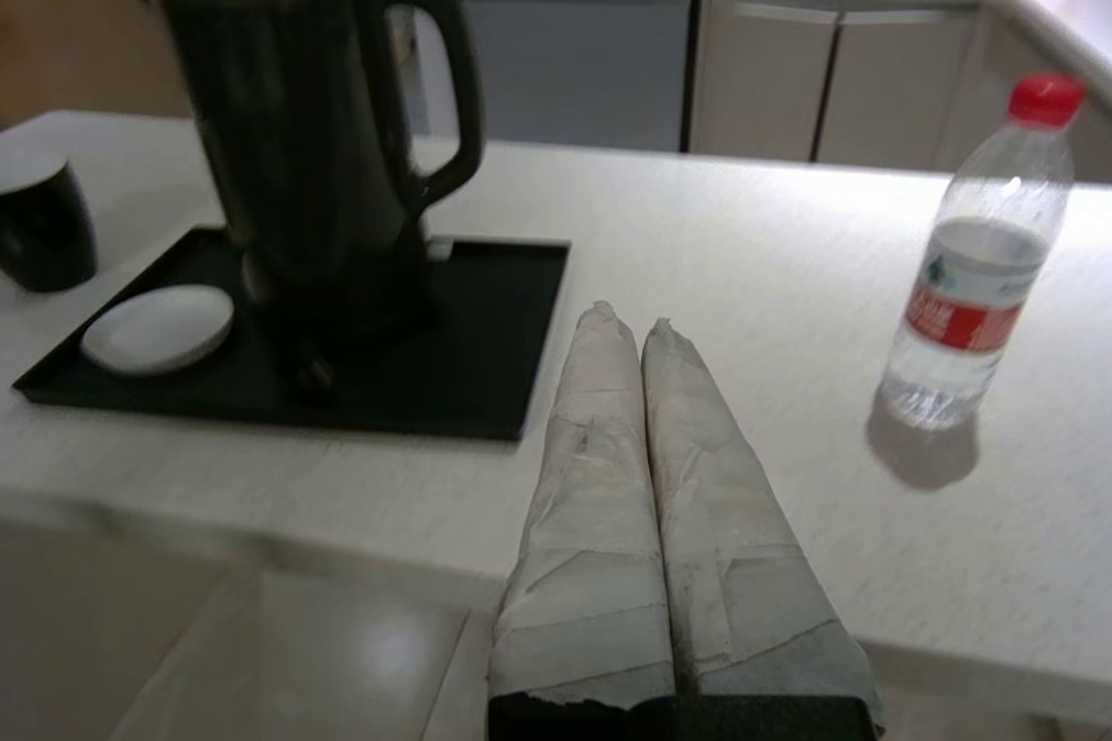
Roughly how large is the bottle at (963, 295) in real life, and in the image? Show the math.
Actual size ≈ 21.7 cm
Edges: (906, 421), (1064, 76)
Size in pixels = √((1064 - 906)² + (421 - 76)²) = 379 px
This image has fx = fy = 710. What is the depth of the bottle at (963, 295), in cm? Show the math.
Depth = focal length · actual size / size in pixels = 710 · 21.7 / 379 = 40.7 cm
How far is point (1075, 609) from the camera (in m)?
0.364
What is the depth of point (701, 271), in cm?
62.2
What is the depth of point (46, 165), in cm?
58.0
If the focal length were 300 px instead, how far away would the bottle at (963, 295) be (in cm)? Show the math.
Depth = focal length · actual size / size in pixels = 300 · 21.7 / 379 = 17.2 cm
